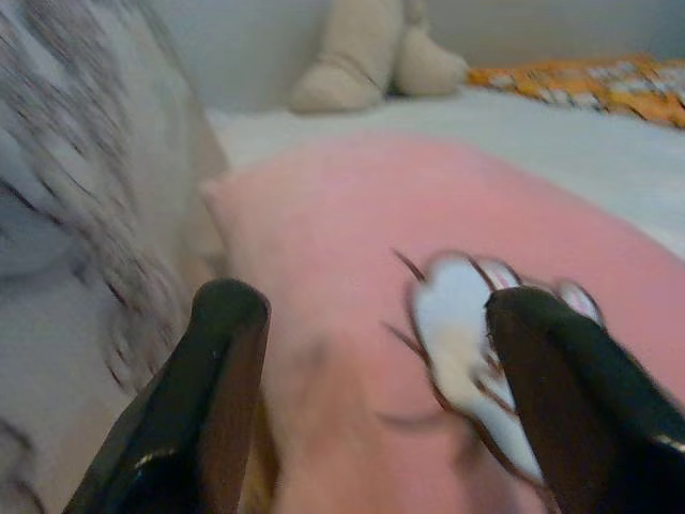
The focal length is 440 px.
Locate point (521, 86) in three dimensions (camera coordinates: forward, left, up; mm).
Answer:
(1231, -495, 483)

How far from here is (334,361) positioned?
0.160m

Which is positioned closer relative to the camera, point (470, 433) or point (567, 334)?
point (567, 334)

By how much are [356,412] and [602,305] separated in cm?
12.6

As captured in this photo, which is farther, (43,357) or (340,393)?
(340,393)

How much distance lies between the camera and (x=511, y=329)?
0.309 ft

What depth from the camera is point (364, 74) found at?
1.081m

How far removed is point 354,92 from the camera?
41.61 inches

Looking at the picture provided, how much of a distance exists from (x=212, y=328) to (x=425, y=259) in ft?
0.406

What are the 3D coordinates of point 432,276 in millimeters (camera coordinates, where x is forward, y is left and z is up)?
(177, -35, -8)

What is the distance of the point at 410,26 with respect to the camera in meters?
1.125

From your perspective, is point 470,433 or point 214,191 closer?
point 470,433

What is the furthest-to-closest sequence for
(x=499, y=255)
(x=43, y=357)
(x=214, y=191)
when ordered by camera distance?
(x=214, y=191) → (x=499, y=255) → (x=43, y=357)

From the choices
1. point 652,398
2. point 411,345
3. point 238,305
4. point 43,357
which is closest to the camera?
point 652,398

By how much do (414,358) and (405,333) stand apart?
0.011 metres

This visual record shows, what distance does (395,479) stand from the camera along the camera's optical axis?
4.92 inches

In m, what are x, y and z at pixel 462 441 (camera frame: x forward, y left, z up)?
(0.125, -0.033, -0.053)

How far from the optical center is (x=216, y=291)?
0.307ft

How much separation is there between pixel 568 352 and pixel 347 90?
106.2 cm

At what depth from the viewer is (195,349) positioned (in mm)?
71

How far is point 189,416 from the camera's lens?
0.196ft
